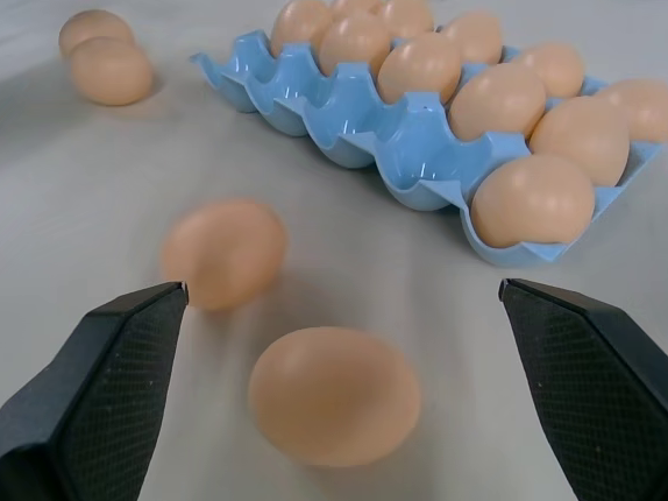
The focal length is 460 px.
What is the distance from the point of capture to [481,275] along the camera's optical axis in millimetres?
193

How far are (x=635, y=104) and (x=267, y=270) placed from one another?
0.642ft

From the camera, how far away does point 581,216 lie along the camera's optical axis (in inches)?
6.87

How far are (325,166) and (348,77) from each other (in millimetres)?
48

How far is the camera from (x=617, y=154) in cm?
19.9

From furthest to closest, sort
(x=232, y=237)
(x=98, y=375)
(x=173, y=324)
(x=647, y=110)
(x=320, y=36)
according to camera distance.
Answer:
(x=320, y=36) → (x=647, y=110) → (x=232, y=237) → (x=173, y=324) → (x=98, y=375)

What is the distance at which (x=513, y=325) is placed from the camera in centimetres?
10.1

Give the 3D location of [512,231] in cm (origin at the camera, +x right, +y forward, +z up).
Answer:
(7.0, 18.2, 0.8)

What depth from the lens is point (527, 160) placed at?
0.188m

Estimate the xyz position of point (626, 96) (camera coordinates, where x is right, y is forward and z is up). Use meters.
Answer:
(0.144, 0.229, 0.076)

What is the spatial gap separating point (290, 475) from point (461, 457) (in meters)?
0.050

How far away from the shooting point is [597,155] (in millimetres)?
198

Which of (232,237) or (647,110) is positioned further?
(647,110)

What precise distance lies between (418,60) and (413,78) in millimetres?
11

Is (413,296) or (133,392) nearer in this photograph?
(133,392)

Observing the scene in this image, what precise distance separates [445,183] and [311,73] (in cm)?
12.4

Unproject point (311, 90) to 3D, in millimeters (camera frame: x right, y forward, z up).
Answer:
(-13, 265, 92)

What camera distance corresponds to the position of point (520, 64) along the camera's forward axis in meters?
0.239

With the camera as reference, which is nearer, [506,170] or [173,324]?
[173,324]

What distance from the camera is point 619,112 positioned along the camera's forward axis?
0.710ft

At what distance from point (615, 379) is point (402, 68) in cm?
21.0

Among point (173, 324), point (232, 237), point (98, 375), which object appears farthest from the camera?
point (232, 237)

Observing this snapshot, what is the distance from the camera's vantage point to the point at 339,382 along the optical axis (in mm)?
132
